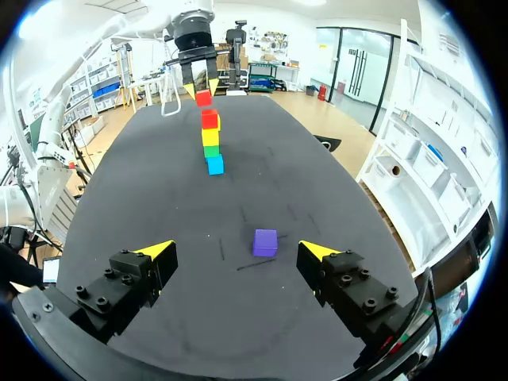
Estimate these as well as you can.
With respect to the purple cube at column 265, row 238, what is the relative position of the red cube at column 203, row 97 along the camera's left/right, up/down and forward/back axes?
left: 10.6 centimeters, up: 24.1 centimeters, forward: 7.5 centimeters
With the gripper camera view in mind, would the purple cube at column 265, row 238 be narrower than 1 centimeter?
no
